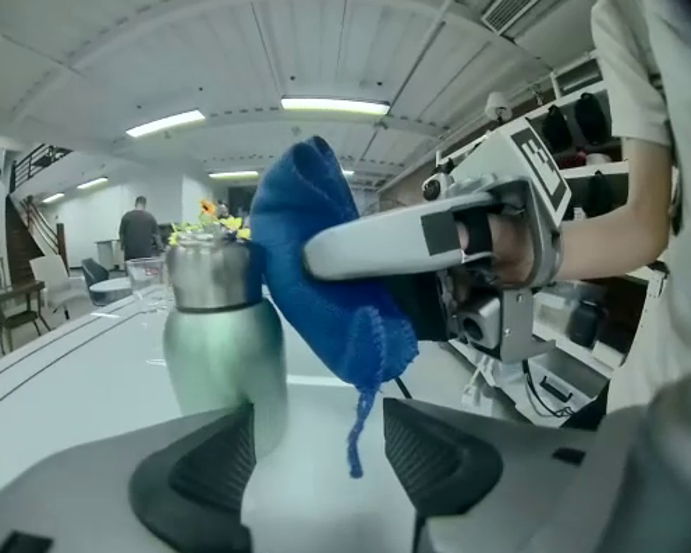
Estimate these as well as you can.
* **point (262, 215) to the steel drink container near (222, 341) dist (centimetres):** 7.6
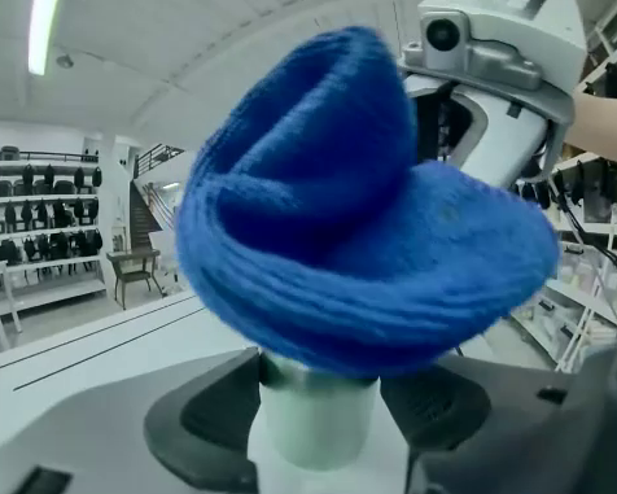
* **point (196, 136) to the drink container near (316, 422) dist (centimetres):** 474.9
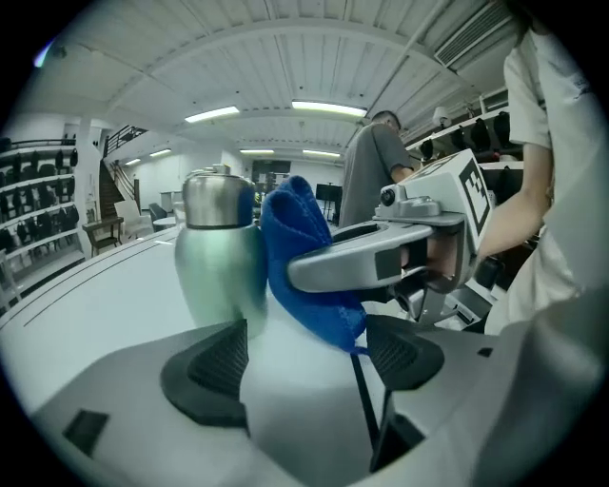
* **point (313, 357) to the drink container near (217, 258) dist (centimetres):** 11.2
